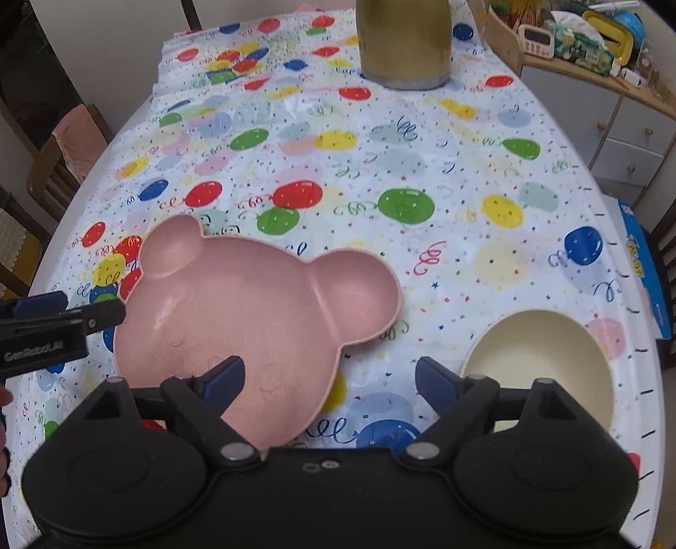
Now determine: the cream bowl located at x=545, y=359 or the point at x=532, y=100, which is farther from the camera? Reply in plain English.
Seen from the camera, of the cream bowl located at x=545, y=359 and the point at x=532, y=100 the further one is the point at x=532, y=100.
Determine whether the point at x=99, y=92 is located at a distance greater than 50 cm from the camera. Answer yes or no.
Yes.
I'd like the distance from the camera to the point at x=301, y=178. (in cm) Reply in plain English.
The camera depth at the point at x=301, y=178 is 30.6 cm.
